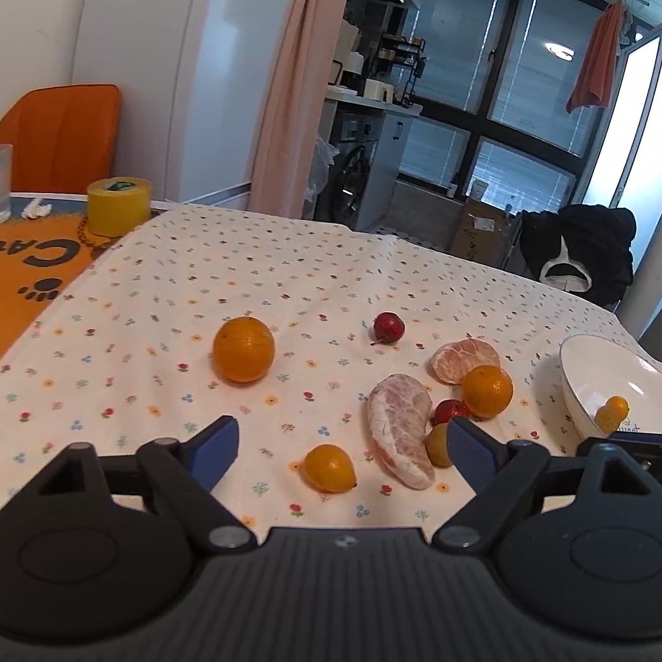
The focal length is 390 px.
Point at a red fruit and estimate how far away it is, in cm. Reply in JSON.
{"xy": [388, 327], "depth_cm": 31.3}
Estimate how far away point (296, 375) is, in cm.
26.3
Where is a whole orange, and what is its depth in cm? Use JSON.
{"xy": [244, 344], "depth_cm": 23.3}
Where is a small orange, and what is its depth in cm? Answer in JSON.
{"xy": [487, 386], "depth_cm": 26.1}
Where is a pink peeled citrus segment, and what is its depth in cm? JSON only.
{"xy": [455, 358], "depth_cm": 30.0}
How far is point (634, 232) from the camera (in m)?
1.094
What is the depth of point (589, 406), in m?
0.304
